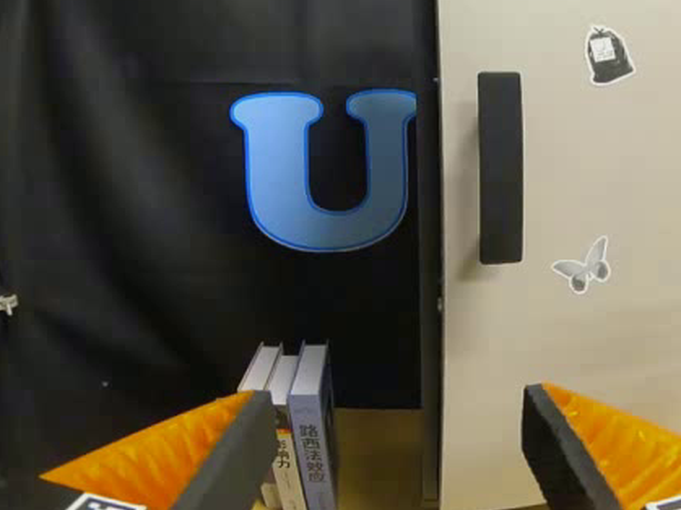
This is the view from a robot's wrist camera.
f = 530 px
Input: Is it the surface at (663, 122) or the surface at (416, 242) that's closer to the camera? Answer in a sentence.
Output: The surface at (663, 122) is closer.
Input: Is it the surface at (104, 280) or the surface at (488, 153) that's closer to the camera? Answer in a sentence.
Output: The surface at (488, 153) is closer.
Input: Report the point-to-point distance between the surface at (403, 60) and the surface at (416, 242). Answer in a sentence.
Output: It comes to 35.6 cm.
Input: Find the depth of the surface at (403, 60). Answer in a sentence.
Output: It's about 81.1 cm away.
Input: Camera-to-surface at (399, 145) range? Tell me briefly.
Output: Approximately 83.7 cm.
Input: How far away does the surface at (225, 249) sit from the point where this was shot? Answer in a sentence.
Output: I'd estimate 90.9 cm.
